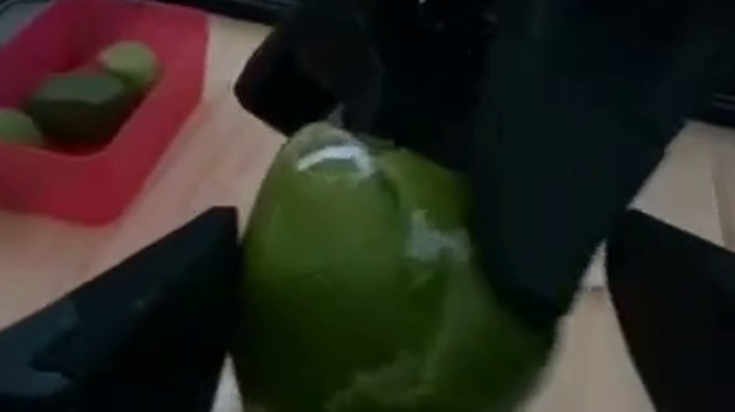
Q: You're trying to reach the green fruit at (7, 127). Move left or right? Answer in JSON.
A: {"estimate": "left"}
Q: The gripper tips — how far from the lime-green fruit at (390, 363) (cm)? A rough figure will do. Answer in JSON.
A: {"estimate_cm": 3}
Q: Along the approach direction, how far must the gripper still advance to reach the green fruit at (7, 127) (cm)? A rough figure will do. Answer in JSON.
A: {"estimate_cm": 31}
